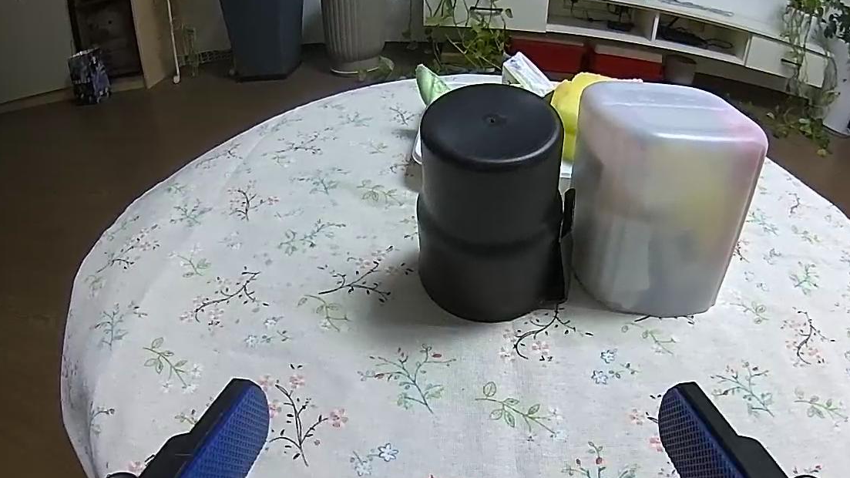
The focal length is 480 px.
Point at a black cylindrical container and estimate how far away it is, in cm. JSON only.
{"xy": [488, 202], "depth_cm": 21.8}
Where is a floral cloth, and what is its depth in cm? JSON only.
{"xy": [465, 452], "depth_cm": 21.4}
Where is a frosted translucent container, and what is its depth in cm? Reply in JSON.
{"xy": [666, 198], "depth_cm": 24.0}
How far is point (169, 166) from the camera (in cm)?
135.5
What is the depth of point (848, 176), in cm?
156.7
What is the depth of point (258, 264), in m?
0.308
